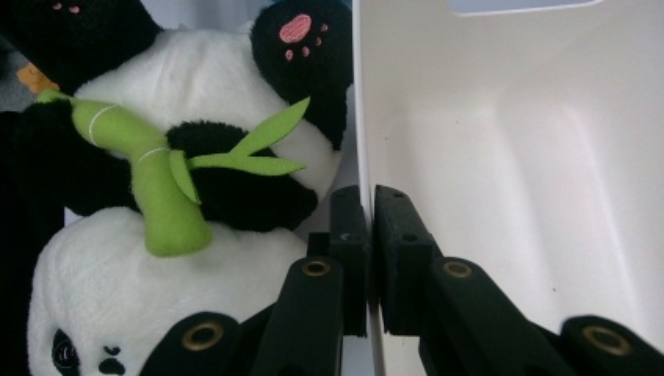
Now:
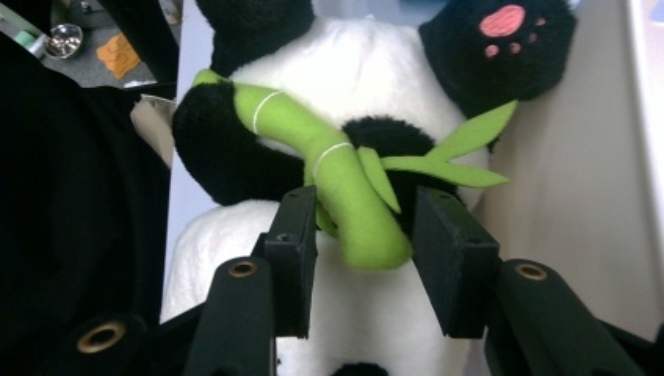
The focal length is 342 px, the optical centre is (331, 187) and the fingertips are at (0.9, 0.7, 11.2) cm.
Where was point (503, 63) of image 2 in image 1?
[298, 65]
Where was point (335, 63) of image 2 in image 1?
[167, 75]
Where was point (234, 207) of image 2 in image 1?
[89, 217]
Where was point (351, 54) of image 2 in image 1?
[180, 65]
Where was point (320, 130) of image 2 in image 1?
[145, 138]
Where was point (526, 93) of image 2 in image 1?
[326, 88]
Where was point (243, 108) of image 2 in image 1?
[80, 124]
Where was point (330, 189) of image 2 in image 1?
[139, 189]
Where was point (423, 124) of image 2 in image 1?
[250, 124]
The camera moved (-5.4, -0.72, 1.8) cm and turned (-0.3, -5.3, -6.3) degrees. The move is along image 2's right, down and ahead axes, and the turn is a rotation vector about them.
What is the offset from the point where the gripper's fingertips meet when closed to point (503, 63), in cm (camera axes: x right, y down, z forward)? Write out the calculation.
Match in image 1: (298, 65)
Lens distortion: small
With the camera's turn undone = (298, 65) rotated by (0.3, 5.3, 6.3) degrees = (343, 62)
Parallax in x = 343 − 503 = -160 px
Pixels from centre = 343 − 331 = 12 px
Depth = (focal length × move right − pixels from centre × move ahead) / parallax = (342 × (-5.4) − 12 × 1.8) / (-160) = (-1846.8 − 21.6) / (-160) = -1868.4 / (-160) = 11.7 cm
Right of the camera = (x − centre x) × depth / focal length = (503 − 331) × 11.7 / 342 = 5.9 cm
Down from the camera = (y − centre y) × depth / focal length = (63 − 187) × 11.7 / 342 = -4.2 cm
From the fingertips = (right, down, depth) − fingertips = (5.9, -4.2, 11.7) − (0.9, 0.7, 11.2) = (5.0, -4.9, 0.5) cm
Is that point where the fingertips would close? no
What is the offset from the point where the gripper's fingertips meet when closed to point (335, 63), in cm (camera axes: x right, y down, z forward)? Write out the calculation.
Match in image 1: (167, 75)
Lens distortion: small
With the camera's turn undone = (167, 75) rotated by (0.3, 5.3, 6.3) degrees = (217, 62)
Parallax in x = 217 − 335 = -118 px
Pixels from centre = 217 − 331 = -114 px
Depth = (focal length × move right − pixels from centre × move ahead) / parallax = (342 × (-5.4) − (-114) × 1.8) / (-118) = (-1846.8 − (-205.2)) / (-118) = -1641.6 / (-118) = 13.9 cm
Right of the camera = (x − centre x) × depth / focal length = (335 − 331) × 13.9 / 342 = 0.2 cm
Down from the camera = (y − centre y) × depth / focal length = (63 − 187) × 13.9 / 342 = -5.0 cm
From the fingertips = (right, down, depth) − fingertips = (0.2, -5.0, 13.9) − (0.9, 0.7, 11.2) = (-0.7, -5.7, 2.7) cm
Is that point where the fingertips would close? no
